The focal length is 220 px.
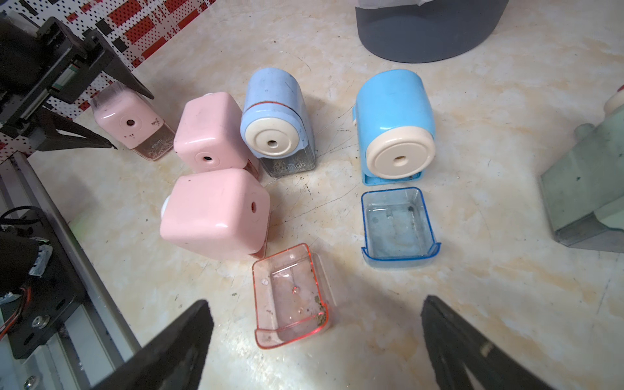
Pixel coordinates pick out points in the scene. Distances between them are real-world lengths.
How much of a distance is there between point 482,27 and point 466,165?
17.4 centimetres

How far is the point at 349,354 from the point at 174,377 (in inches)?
5.11

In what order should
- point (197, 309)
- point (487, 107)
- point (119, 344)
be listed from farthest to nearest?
point (487, 107), point (119, 344), point (197, 309)

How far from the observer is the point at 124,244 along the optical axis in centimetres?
26.5

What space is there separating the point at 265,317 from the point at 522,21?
45.6 centimetres

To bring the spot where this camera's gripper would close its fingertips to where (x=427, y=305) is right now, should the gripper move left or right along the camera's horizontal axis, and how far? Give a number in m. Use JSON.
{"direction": "right", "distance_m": 0.047}

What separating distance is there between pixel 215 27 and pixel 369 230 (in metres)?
0.542

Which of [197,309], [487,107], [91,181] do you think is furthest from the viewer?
[91,181]

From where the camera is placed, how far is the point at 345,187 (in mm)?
234

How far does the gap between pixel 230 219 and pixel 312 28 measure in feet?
1.265

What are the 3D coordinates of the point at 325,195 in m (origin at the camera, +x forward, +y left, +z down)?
(0.235, -0.012, 0.004)

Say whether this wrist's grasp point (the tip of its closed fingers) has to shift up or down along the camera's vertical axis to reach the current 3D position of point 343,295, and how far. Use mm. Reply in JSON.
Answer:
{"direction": "down", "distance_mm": 32}

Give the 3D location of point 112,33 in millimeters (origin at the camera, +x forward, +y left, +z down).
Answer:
(468, 434, -317)

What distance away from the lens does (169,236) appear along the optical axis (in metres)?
0.162

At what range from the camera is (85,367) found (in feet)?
0.665

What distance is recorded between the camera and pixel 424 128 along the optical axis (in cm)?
15.3

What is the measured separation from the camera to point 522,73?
0.251 m

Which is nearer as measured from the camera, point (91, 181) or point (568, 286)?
point (568, 286)

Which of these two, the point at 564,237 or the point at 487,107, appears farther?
the point at 487,107

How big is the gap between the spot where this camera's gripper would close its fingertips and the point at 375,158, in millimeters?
110

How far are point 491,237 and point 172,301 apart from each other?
0.300 metres

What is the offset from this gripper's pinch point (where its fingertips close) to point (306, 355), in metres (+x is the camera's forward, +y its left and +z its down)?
(0.078, 0.007, 0.070)

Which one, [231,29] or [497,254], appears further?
[231,29]

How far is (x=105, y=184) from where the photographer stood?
324mm

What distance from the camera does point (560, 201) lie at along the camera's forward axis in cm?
16.6

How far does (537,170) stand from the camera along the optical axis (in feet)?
0.655

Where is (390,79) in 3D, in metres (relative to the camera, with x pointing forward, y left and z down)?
(0.172, -0.060, -0.082)
